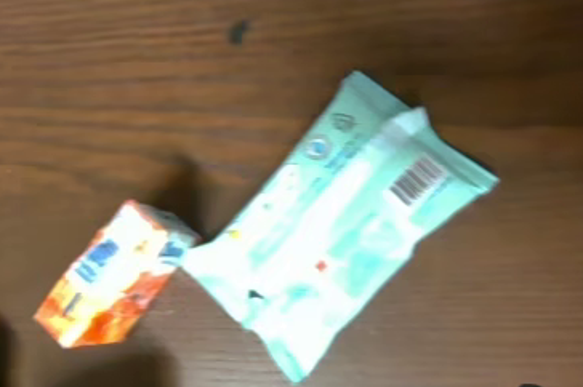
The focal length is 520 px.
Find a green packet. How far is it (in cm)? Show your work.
Pixel: (372, 183)
Edges: (236, 320), (428, 123)
Span in pixels = sqrt((428 - 236)^2 + (320 - 123)^2) = 275 px
Actual span: about 13.2 cm
Distance = focal length * actual span / span in pixels = 520 * 13.2 / 275 = 25.0 cm
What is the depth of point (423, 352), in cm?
25.2
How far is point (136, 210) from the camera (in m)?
0.235
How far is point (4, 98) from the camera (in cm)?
31.3
